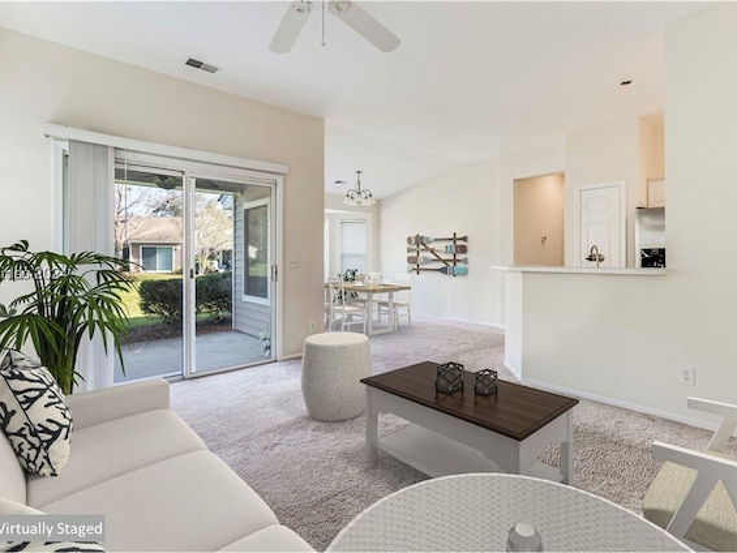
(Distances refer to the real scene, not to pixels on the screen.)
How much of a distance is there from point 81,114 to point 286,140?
70.1 inches

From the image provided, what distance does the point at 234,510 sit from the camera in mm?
1133

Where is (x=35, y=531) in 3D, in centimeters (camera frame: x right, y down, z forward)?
(-58, 45, 70)

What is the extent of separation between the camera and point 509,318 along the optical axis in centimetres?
387

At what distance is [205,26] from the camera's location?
282cm

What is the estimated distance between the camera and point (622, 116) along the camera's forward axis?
4.45m

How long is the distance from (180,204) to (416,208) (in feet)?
16.5

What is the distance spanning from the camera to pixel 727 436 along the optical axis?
142 centimetres

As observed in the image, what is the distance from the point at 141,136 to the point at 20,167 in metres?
0.87

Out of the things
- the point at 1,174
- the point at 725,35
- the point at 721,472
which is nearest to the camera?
the point at 721,472

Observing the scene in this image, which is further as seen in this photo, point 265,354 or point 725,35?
point 265,354

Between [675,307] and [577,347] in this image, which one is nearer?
[675,307]

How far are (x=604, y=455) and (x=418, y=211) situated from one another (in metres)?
6.19

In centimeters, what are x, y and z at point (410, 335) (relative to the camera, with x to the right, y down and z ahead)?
(63, 88, 566)

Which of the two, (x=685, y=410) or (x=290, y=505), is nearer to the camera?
(x=290, y=505)

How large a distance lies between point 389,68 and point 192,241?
244 cm

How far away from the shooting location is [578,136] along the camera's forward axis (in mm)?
4963

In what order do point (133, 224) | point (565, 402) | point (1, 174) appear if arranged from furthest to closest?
1. point (133, 224)
2. point (1, 174)
3. point (565, 402)

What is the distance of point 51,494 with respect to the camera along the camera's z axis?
126cm

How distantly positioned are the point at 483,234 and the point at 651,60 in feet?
12.0

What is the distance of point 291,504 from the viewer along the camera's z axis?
1.80 meters

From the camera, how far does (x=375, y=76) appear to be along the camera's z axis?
3532 mm

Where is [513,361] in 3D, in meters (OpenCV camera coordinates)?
(1.46, 0.86, 3.80)
